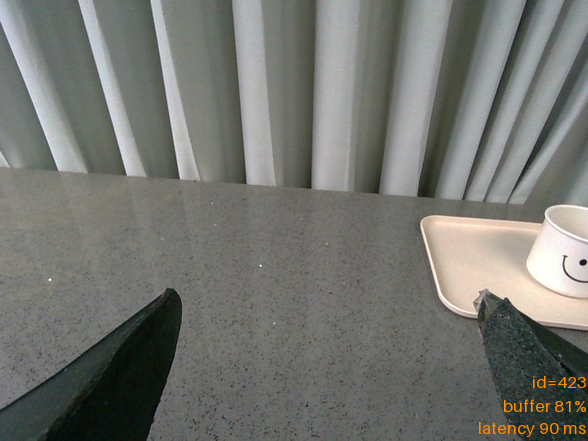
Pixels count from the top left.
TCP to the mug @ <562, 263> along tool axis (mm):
264
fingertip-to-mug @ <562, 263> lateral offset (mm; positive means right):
303
